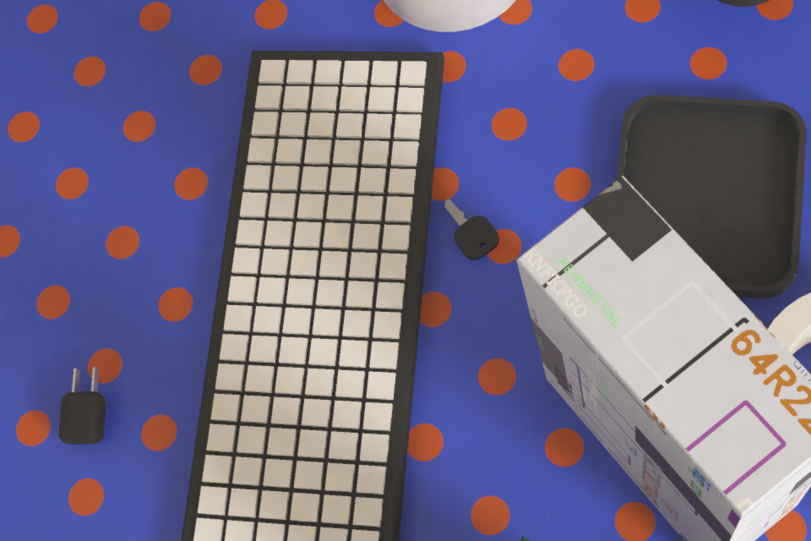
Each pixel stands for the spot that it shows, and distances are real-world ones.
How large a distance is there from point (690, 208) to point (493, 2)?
0.615 ft

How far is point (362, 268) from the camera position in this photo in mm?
835

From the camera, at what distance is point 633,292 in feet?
1.939

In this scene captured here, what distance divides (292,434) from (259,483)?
3.5 cm

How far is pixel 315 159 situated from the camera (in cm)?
86.4

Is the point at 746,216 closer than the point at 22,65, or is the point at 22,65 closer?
the point at 746,216

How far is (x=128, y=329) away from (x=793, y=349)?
41.3 cm

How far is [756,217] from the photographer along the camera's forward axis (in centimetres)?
81.9

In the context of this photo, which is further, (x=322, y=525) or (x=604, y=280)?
(x=322, y=525)

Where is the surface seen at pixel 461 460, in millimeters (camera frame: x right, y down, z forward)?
(34, 113, 803)

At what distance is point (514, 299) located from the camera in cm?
83.0

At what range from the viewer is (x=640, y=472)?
731 millimetres

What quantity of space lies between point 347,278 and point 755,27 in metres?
0.308

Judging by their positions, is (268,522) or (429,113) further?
(429,113)

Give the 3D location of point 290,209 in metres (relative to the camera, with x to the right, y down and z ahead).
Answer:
(-0.074, -0.039, 0.856)

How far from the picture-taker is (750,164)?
2.725 ft

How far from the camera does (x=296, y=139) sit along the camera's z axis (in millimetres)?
871
